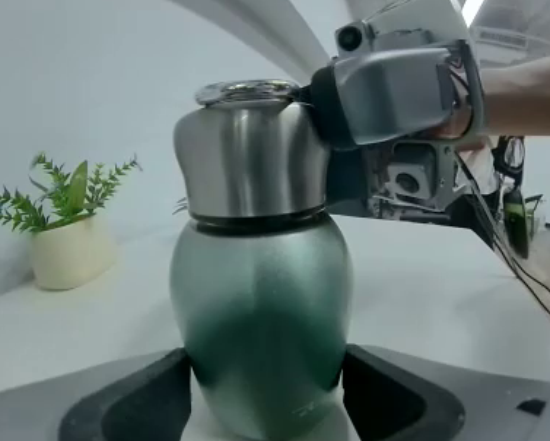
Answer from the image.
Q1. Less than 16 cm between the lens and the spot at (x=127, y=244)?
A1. No

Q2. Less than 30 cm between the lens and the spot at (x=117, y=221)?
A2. No

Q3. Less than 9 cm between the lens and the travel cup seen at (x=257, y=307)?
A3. Yes

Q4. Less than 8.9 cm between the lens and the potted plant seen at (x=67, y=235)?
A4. No

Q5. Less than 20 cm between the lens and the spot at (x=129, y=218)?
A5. No

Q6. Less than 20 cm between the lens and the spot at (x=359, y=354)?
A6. Yes

